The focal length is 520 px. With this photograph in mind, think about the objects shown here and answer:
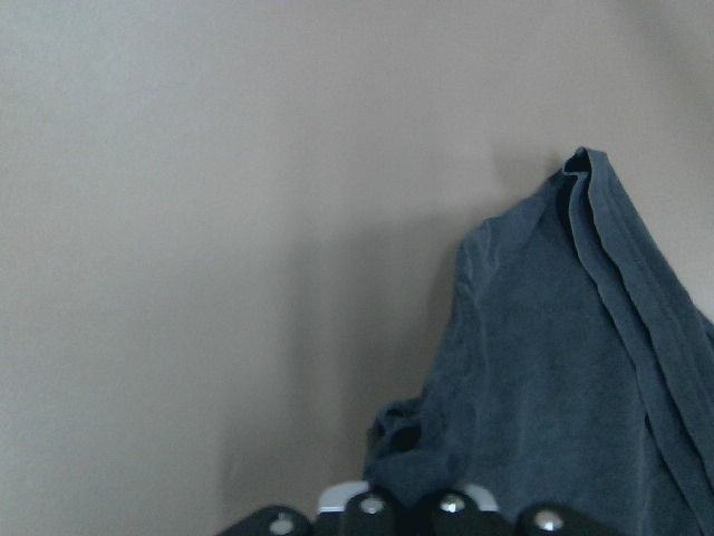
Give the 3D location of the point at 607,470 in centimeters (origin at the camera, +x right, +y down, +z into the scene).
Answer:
(11.1, 8.9, 23.0)

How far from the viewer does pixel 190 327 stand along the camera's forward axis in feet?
0.621

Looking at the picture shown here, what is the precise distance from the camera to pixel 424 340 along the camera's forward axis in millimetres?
237

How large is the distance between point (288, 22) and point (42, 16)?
0.357 ft

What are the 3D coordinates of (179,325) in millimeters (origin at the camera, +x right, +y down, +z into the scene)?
(-64, 20, 188)

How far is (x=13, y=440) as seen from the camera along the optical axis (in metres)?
0.155

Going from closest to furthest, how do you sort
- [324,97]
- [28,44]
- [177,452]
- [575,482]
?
[177,452], [28,44], [575,482], [324,97]

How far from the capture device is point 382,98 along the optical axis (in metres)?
0.272

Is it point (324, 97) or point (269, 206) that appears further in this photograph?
point (324, 97)

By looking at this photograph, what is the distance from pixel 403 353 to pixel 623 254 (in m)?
0.139

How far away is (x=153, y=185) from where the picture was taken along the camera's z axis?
7.89 inches

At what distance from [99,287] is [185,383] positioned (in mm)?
44

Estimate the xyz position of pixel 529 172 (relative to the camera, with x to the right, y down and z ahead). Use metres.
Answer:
(0.103, -0.059, 0.311)

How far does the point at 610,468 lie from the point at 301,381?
14.5cm

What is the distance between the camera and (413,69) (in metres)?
0.290

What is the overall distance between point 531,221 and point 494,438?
0.370 feet

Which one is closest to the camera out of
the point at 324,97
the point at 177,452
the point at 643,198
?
the point at 177,452

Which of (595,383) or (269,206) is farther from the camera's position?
(595,383)

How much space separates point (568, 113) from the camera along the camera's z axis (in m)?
0.346

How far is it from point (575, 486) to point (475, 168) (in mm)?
166

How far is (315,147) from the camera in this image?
0.795ft

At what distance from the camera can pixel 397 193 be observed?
0.257m

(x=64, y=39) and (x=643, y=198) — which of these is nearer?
(x=64, y=39)
